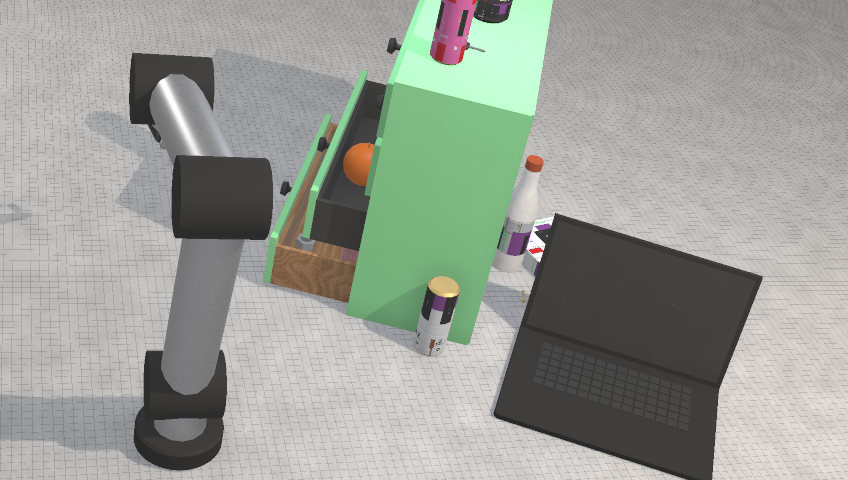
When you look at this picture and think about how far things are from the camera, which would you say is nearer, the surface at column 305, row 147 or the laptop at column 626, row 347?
laptop at column 626, row 347
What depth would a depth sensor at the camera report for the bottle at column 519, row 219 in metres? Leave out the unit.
2.26
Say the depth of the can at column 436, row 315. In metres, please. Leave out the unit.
2.04
